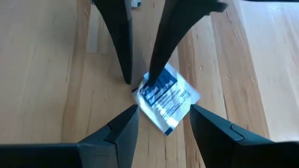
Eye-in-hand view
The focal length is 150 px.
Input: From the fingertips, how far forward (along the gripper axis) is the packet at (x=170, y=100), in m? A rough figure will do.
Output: The packet at (x=170, y=100): 0.03 meters.
